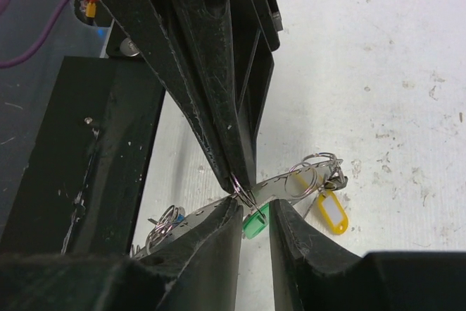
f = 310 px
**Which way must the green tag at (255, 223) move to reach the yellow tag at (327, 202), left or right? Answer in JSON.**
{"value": "right"}

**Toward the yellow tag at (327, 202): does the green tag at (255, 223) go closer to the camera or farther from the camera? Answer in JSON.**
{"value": "farther"}

